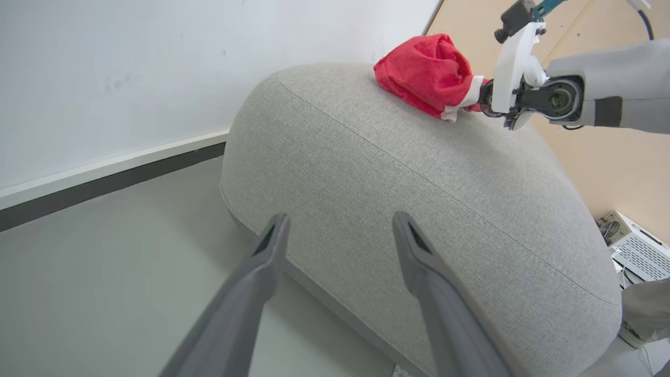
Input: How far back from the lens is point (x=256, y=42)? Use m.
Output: Roughly 0.546 meters from the viewpoint.
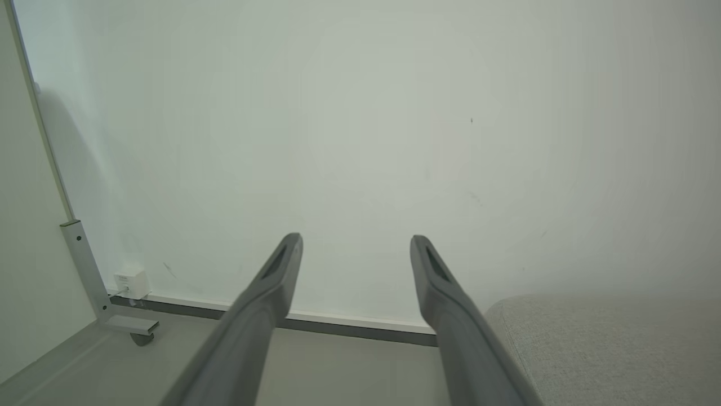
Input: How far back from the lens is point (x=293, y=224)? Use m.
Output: Roughly 0.729 meters from the viewpoint.
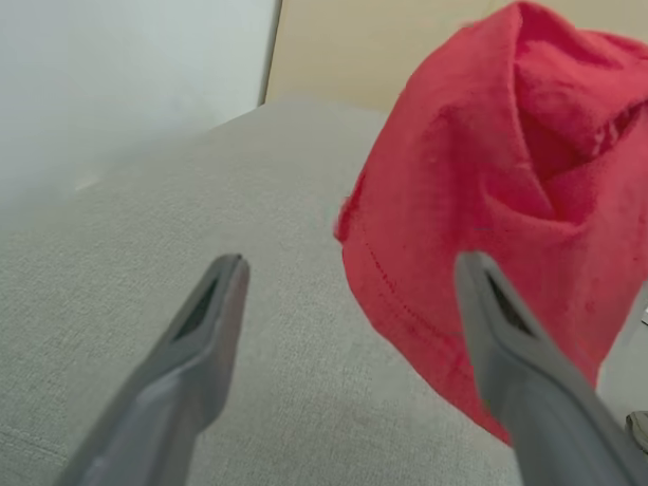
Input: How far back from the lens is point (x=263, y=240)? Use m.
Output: Roughly 0.510 meters from the viewpoint.
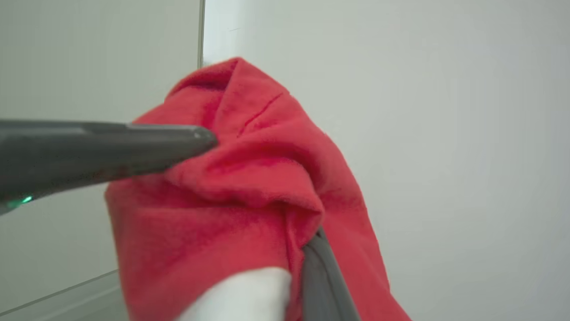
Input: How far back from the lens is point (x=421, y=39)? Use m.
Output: Roughly 0.512 meters from the viewpoint.
